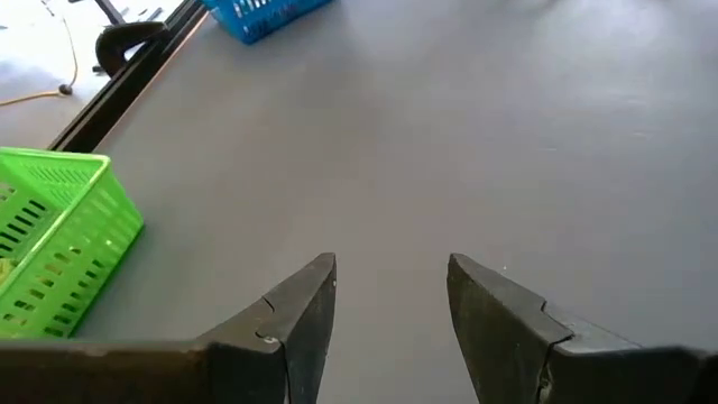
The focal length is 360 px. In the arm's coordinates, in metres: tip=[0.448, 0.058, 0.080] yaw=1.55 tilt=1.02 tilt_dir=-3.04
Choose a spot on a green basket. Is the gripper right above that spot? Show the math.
Green basket: at (56, 241)
Going straight down, the gripper lands at: (419, 351)
Error right in the image ≈ -0.187 m
Error up in the image ≈ 0.052 m
Image right, in the arm's axes = (cos(yaw), sin(yaw)) = (cos(1.55), sin(1.55)) = (0.021, 1.000)
Image up, in the arm's axes = (-sin(yaw), cos(yaw)) = (-1.000, 0.021)
Move = error right × image right + error up × image up = -0.187 × (0.021, 1.000) + 0.052 × (-1.000, 0.021) = (-0.056, -0.186) m
Target = tip + move = (0.448, 0.058) + (-0.056, -0.186) = (0.392, -0.128) m
Length of the move = √((-0.056)² + (-0.186)²) = 0.194 m
Lined up (within 0.02 m)? 0.194 ≥ 0.02, so no
